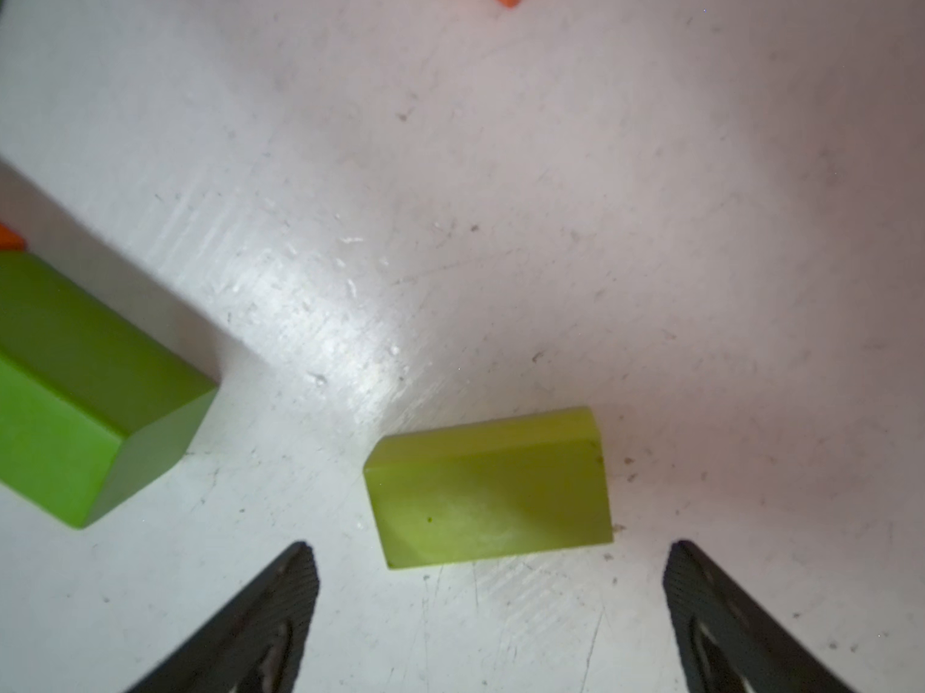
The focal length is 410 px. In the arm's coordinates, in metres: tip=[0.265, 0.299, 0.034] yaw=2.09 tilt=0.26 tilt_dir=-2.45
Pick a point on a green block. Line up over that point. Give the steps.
Green block: at (497, 487)
Where the gripper would land: (503, 530)
Offset right in the picture ≈ -0.002 m
Offset up in the picture ≈ 0.012 m
Picture right, in the arm's axes = (cos(yaw), sin(yaw)) = (cos(2.09), sin(2.09)) = (-0.496, 0.868)
Picture up, in the arm's axes = (-sin(yaw), cos(yaw)) = (-0.868, -0.496)
Move = offset right × picture right + offset up × picture up = -0.002 × (-0.496, 0.868) + 0.012 × (-0.868, -0.496) = (-0.009, -0.008) m
Goal = tip + move = (0.265, 0.299) + (-0.009, -0.008) = (0.256, 0.291) m
Distance to move = √((-0.009)² + (-0.008)²) = 0.012 m
Lined up before the move (within 0.02 m)? 0.012 < 0.02, so yes
